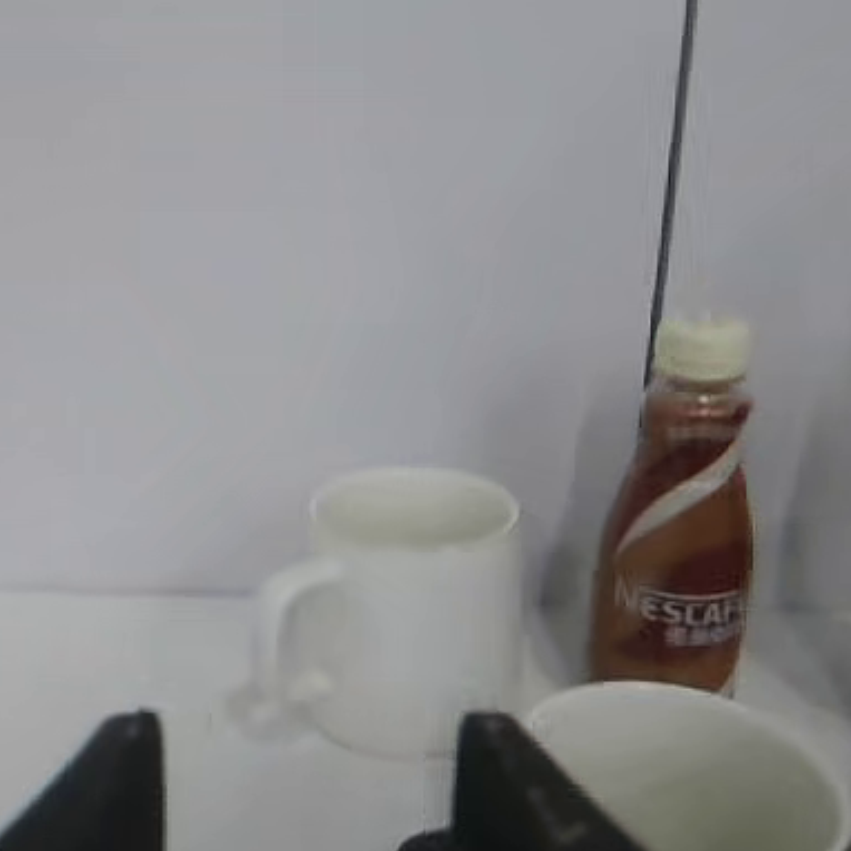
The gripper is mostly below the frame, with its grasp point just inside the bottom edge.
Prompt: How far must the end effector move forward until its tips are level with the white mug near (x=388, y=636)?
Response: To be level with the white mug near (x=388, y=636), the gripper must still advance 26.6cm.

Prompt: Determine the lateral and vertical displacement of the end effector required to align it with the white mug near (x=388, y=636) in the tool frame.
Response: To line the gripper up with the white mug near (x=388, y=636) in its own frame, it should move 3.5cm to the right and 12.0cm down.

